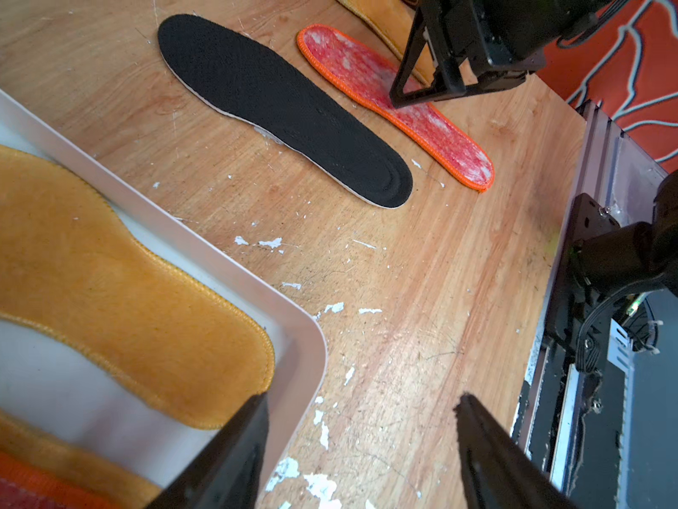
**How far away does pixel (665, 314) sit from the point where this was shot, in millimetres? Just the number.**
324

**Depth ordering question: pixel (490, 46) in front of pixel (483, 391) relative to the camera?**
yes

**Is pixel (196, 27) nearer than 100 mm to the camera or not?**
no

